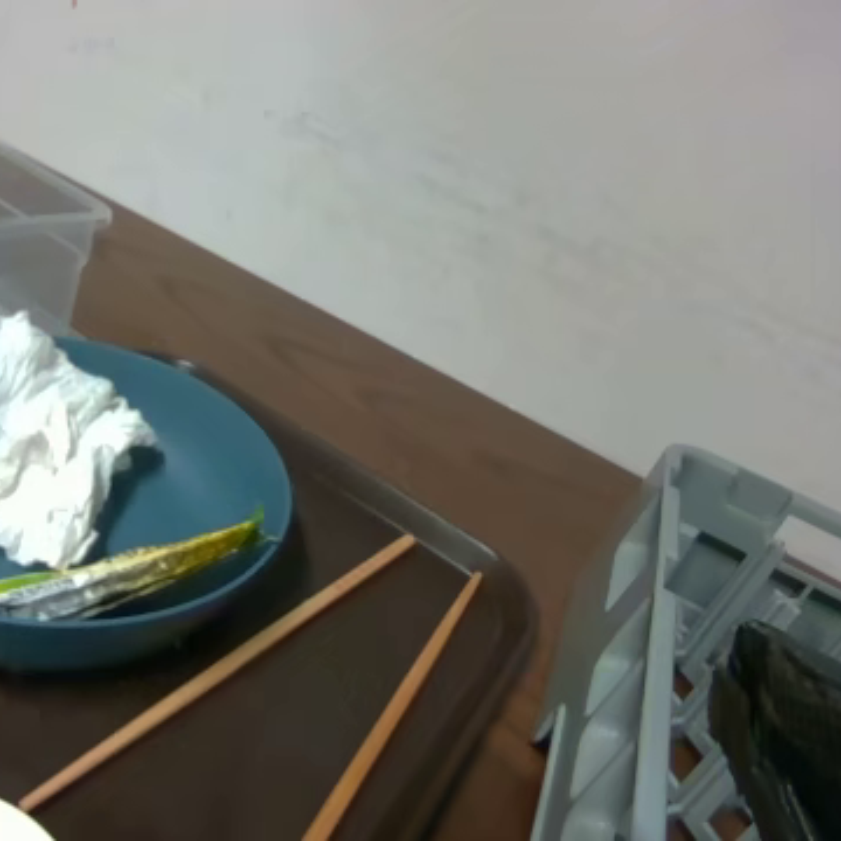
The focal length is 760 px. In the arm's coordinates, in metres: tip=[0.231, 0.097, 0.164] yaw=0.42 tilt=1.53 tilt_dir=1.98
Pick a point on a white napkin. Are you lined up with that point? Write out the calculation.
White napkin: pixel (24, 435)
Going straight down, the gripper lands: below the image
Error right in the image ≈ -0.113 m
Error up in the image ≈ 0.241 m
Image right, in the arm's axes = (cos(yaw), sin(yaw)) = (cos(0.42), sin(0.42)) = (0.913, 0.408)
Image up, in the arm's axes = (-sin(yaw), cos(yaw)) = (-0.408, 0.913)
Move = error right · image right + error up · image up = -0.113 · (0.913, 0.408) + 0.241 · (-0.408, 0.913) = (-0.201, 0.174) m
New position = tip + move = (0.231, 0.097) + (-0.201, 0.174) = (0.030, 0.271) m
Distance to move = √((-0.201)² + 0.174²) = 0.266 m
Lined up (within 0.02 m)? 0.266 ≥ 0.02, so no
